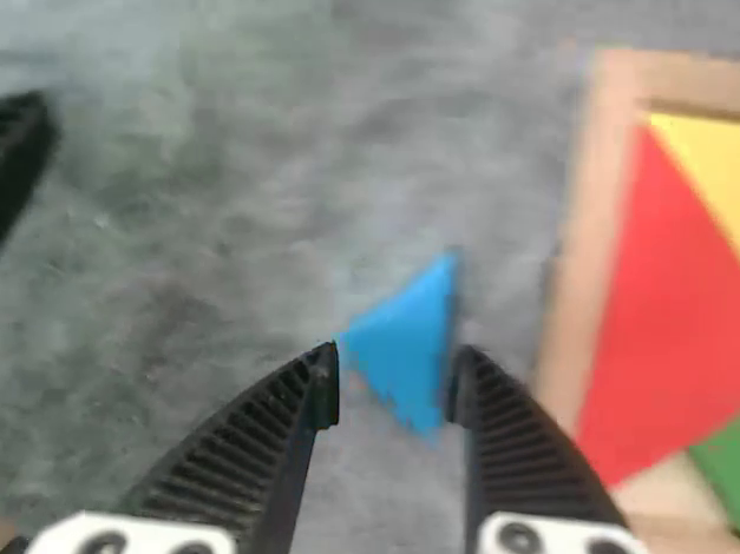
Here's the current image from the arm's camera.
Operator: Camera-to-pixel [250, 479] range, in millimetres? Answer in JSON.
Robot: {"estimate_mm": 86}
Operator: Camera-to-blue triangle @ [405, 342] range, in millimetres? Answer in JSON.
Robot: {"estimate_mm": 144}
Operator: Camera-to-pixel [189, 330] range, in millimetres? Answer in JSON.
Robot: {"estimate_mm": 153}
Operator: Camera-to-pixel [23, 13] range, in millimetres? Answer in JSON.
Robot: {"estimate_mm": 144}
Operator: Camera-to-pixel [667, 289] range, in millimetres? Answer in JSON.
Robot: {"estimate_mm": 134}
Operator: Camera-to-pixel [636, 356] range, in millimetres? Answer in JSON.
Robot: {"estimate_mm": 138}
